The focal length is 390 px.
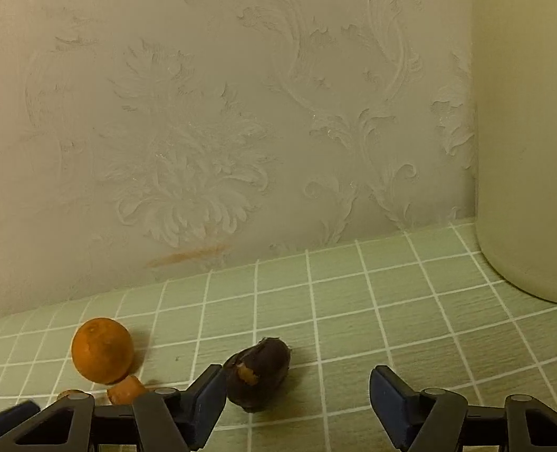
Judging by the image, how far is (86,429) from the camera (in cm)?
6.8

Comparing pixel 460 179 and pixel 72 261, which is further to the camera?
pixel 72 261

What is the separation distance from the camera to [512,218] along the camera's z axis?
7.67 inches

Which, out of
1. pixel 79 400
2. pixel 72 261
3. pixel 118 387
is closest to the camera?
pixel 79 400

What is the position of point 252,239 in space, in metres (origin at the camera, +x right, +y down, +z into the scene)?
(-0.021, 0.011, 0.319)

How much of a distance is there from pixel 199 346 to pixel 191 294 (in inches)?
2.20

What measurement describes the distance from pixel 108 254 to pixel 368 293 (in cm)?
22.3

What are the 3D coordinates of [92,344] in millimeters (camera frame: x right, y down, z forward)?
(-113, 68, 212)

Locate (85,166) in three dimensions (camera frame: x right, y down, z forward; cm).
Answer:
(-15.4, -5.1, 28.7)

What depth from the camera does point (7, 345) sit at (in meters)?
0.284

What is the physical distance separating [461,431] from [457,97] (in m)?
0.254

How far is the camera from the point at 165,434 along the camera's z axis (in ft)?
0.234

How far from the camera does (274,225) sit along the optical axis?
12.36 inches

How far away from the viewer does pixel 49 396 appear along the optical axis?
22.3cm

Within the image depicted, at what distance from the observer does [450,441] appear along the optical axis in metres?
0.065

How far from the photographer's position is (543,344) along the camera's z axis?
0.557 feet

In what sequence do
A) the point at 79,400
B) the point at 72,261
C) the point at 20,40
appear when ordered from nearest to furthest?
the point at 79,400
the point at 20,40
the point at 72,261

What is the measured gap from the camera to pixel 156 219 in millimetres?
311

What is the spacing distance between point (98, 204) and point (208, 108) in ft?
0.400

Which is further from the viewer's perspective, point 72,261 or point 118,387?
point 72,261

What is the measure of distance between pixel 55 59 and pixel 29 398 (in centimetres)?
24.9

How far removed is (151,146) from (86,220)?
0.297 feet
